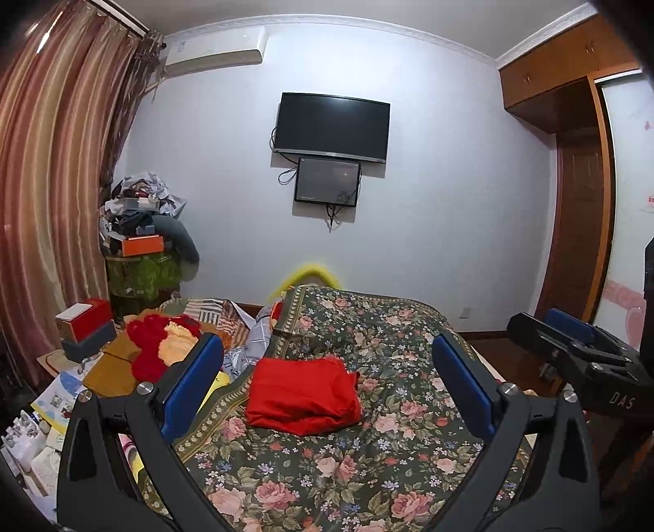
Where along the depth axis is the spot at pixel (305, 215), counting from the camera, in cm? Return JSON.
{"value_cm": 158.9}

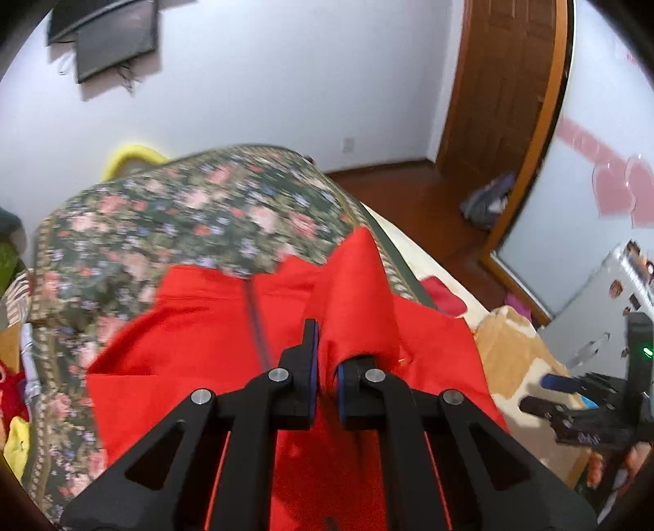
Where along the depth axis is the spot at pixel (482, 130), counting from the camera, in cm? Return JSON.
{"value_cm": 134.4}

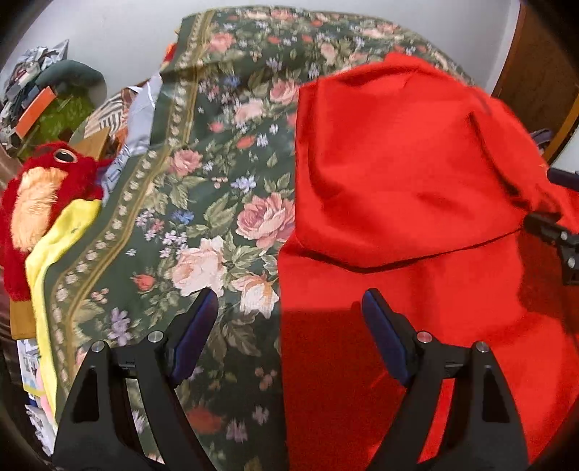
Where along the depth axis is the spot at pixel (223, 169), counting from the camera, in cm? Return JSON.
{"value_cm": 25.5}

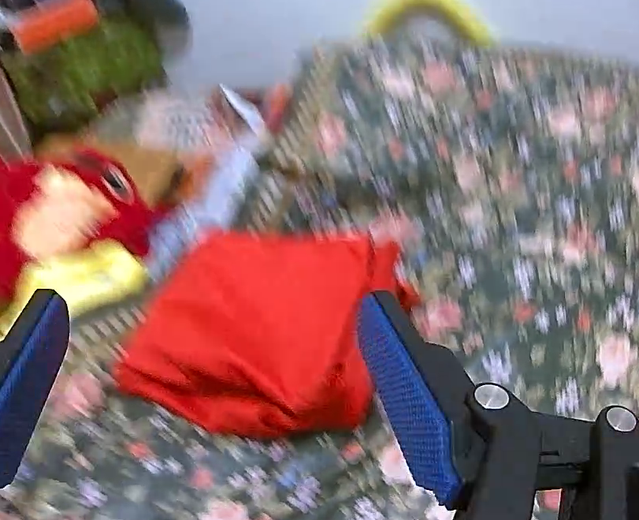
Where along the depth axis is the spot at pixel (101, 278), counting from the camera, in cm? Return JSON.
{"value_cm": 56.6}

